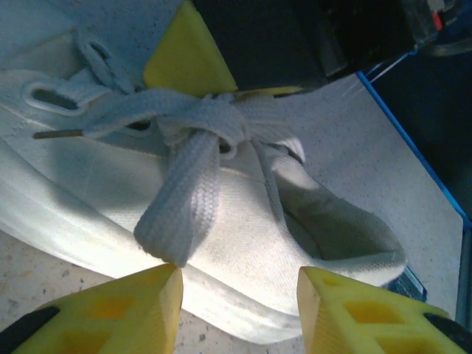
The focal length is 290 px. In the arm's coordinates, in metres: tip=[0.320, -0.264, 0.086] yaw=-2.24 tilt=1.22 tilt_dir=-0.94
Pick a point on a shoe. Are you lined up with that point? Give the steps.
Shoe: pixel (238, 209)
Where the gripper would land if it went straight down: (152, 319)
Error right in the picture ~ -0.001 m
Error up in the picture ~ 0.027 m
Picture right, in the arm's axes = (cos(yaw), sin(yaw)) = (cos(-2.24), sin(-2.24)) = (-0.620, -0.784)
Picture up, in the arm's axes = (-sin(yaw), cos(yaw)) = (0.784, -0.620)
Move = error right * picture right + error up * picture up = -0.001 * (-0.620, -0.784) + 0.027 * (0.784, -0.620) = (0.022, -0.016) m
Goal = tip + move = (0.320, -0.264) + (0.022, -0.016) = (0.342, -0.280) m
Length of the move = sqrt(0.022**2 + (-0.016)**2) = 0.027 m
Lined up (within 0.02 m)? 0.027 >= 0.02, so no
